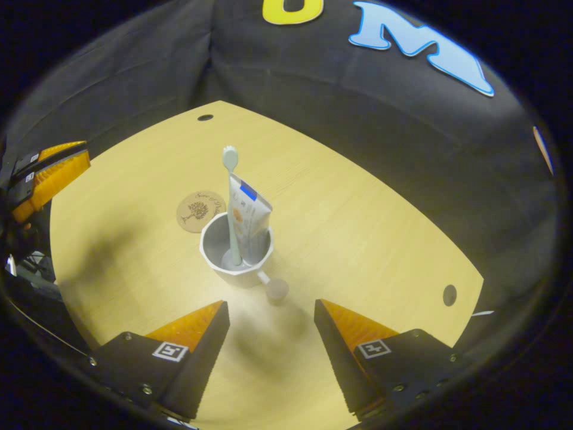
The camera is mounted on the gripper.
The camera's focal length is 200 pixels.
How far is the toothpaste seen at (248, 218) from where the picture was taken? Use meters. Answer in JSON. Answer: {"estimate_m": 0.155}
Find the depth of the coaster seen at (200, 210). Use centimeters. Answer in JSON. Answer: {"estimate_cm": 32.2}
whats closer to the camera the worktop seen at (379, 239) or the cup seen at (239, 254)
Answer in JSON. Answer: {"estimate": "cup"}
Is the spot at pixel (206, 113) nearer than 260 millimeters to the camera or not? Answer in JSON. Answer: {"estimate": false}
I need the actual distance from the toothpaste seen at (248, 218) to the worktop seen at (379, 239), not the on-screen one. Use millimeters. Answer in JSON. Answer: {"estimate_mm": 269}
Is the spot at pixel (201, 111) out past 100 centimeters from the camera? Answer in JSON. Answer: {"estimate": false}
